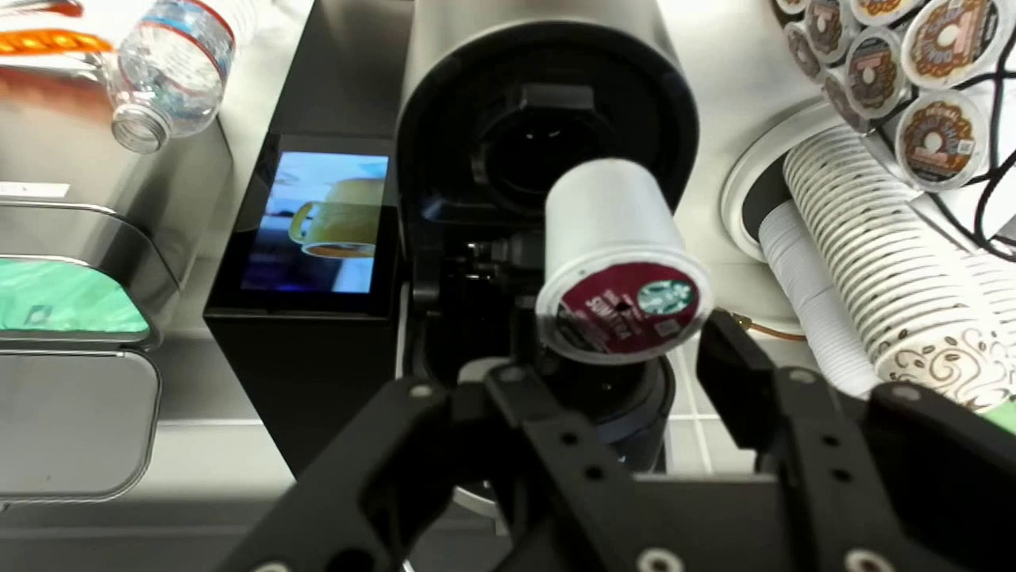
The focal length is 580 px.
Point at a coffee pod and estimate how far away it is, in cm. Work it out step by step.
Position in the image: (943, 124)
Opposite edges: (938, 92), (945, 189)
Size in the image = √((945 − 938)² + (189 − 92)²) = 97 px
True size ≈ 4.9 cm
Distance from the camera = focal length × true size ÷ size in the image = 580 × 4.9 ÷ 97 = 29.3 cm
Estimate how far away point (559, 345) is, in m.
0.167
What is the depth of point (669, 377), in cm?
22.7
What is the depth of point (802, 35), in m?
0.416
